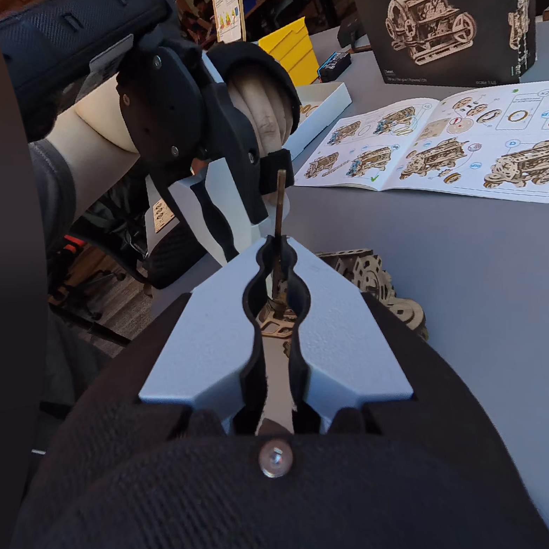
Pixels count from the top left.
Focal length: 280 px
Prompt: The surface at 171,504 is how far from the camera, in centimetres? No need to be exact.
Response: Looks like 5 cm.

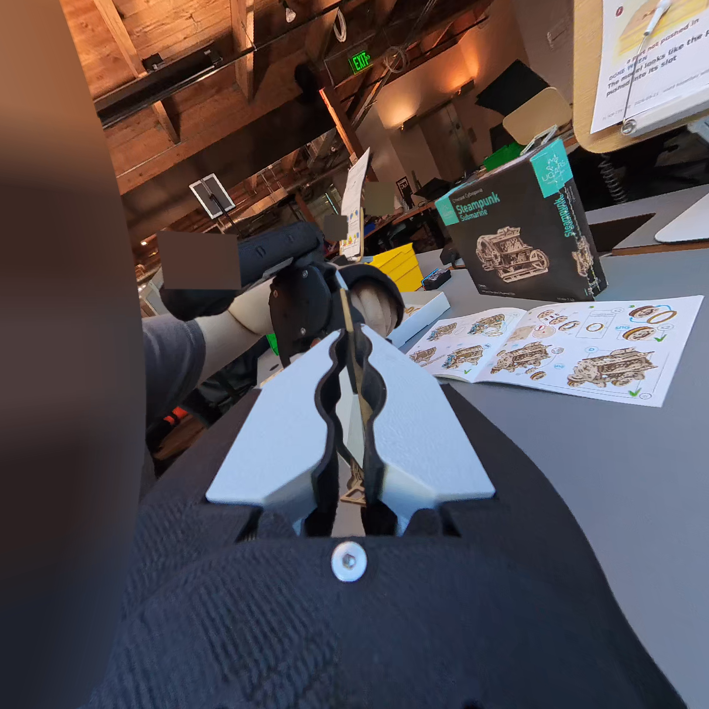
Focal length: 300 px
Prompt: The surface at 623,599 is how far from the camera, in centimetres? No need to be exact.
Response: Looks like 14 cm.

